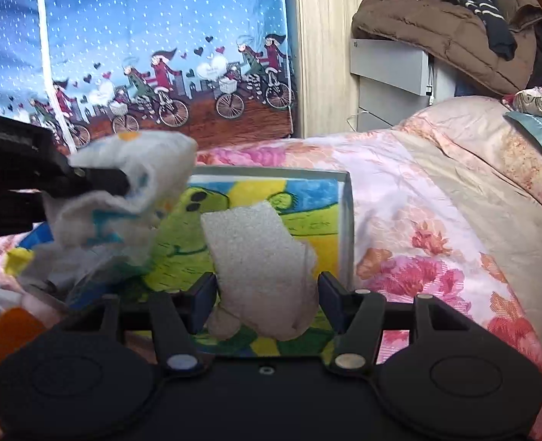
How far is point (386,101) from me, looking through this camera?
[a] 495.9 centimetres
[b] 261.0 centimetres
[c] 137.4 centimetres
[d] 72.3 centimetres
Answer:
d
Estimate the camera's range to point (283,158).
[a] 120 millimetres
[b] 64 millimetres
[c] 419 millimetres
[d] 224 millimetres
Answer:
c
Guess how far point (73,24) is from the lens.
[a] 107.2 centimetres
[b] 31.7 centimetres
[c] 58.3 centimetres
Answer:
c
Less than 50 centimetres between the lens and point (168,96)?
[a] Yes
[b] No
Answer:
b
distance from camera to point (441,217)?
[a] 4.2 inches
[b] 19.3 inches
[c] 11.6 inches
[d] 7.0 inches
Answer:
c
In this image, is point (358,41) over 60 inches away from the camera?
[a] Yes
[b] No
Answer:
b
